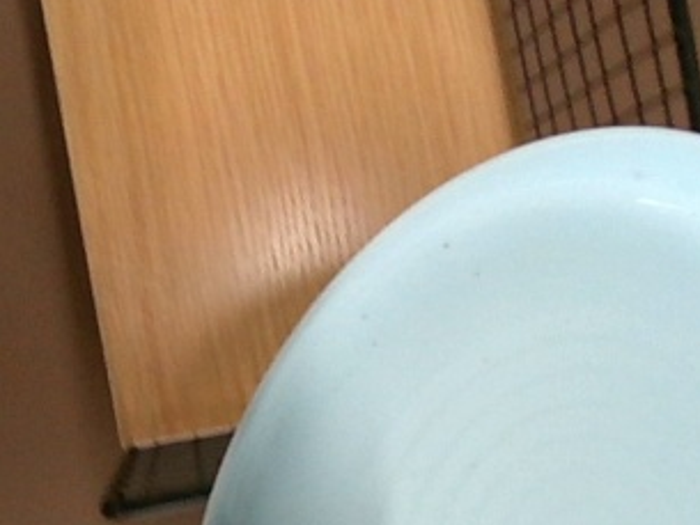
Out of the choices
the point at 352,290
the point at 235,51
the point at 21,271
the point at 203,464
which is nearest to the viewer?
the point at 352,290

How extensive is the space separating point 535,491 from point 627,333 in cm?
3.6

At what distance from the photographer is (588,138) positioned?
0.16 m

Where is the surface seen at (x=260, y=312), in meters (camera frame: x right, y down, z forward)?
(-0.030, 0.017, 0.295)

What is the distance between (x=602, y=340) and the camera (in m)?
0.18

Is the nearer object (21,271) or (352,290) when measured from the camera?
(352,290)

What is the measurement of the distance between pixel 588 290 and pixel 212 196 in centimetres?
15.3

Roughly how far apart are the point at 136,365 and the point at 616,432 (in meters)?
0.16

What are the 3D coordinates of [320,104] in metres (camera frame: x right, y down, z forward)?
(-0.011, -0.053, 0.304)

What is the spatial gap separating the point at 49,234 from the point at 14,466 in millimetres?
117

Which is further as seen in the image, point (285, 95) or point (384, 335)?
point (285, 95)

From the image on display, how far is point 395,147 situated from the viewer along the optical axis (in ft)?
1.01

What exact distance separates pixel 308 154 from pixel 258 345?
0.07 m

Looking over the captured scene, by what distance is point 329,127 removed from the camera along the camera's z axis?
0.996 ft

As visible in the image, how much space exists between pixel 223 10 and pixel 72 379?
217 millimetres

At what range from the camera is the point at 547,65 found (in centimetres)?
30.7

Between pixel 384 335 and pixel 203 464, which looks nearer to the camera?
pixel 384 335

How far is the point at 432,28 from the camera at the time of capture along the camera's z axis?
0.31m

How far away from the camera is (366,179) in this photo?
0.997 feet

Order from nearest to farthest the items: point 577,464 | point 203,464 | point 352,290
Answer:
point 352,290 → point 577,464 → point 203,464

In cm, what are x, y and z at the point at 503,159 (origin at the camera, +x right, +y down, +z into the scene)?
(2.6, -1.8, 16.0)

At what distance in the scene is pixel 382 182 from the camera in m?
0.30

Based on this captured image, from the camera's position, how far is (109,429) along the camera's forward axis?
0.43 meters
